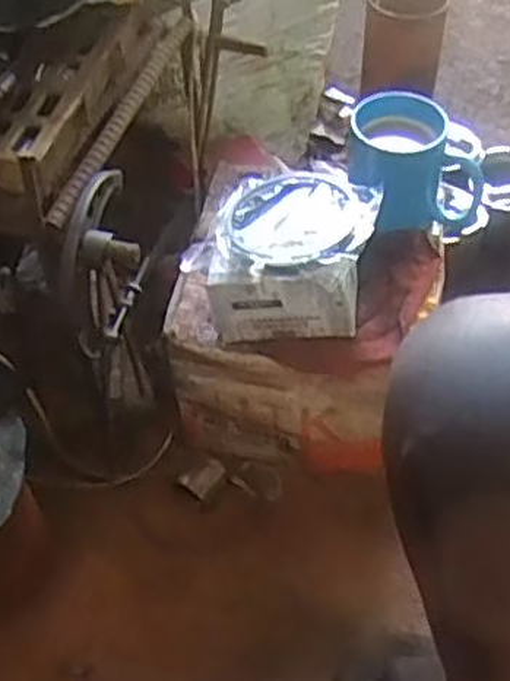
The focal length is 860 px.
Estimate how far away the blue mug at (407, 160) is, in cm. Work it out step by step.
Edges: (397, 91), (397, 230)
Physical span ≈ 12.2 cm
Apparent span = 230 - 91 = 139 px
Depth = focal length · physical span / apparent span = 860 · 12.2 / 139 = 75.5 cm
